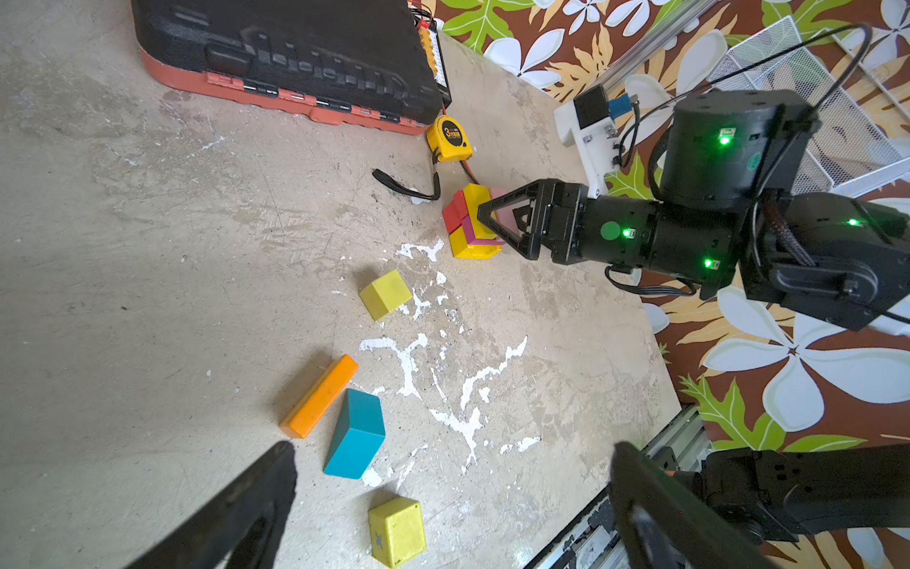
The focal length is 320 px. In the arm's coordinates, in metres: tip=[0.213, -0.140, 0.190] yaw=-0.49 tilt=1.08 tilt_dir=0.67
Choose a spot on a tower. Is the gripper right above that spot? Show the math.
Tower: at (468, 235)
Going straight down, the gripper lands at: (294, 462)
Offset right in the picture ~ 0.132 m
Offset up in the picture ~ 0.211 m
Picture right, in the arm's axes = (cos(yaw), sin(yaw)) = (cos(-0.49), sin(-0.49)) = (0.882, -0.471)
Picture up, in the arm's axes = (-sin(yaw), cos(yaw)) = (0.471, 0.882)
Move = offset right * picture right + offset up * picture up = 0.132 * (0.882, -0.471) + 0.211 * (0.471, 0.882) = (0.216, 0.124) m
Target = tip + move = (0.213, -0.140) + (0.216, 0.124) = (0.429, -0.016) m
Distance to move = sqrt(0.216**2 + 0.124**2) = 0.249 m
Lined up (within 0.02 m)? 0.249 >= 0.02, so no
